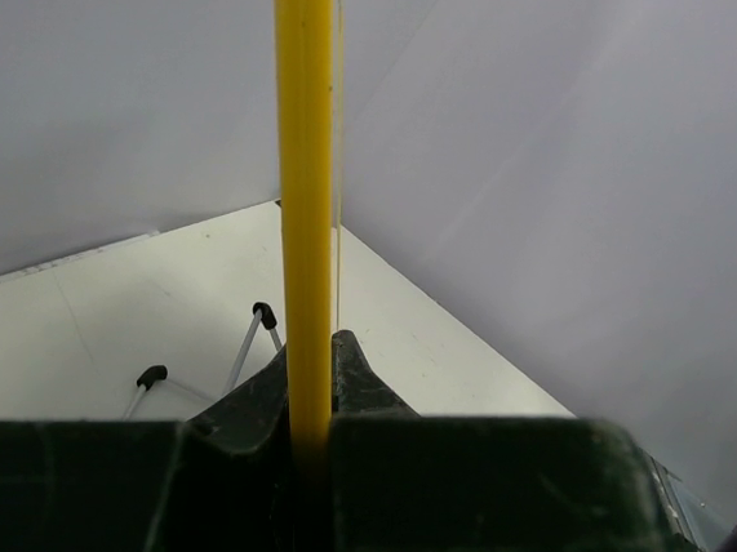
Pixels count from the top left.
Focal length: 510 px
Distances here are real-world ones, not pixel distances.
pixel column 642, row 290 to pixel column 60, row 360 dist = 32.2in
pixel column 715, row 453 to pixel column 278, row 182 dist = 33.6in
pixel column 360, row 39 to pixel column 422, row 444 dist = 27.0in
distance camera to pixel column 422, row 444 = 1.3in
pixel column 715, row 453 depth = 34.4in
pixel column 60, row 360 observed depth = 13.2in
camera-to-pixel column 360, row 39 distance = 25.3in
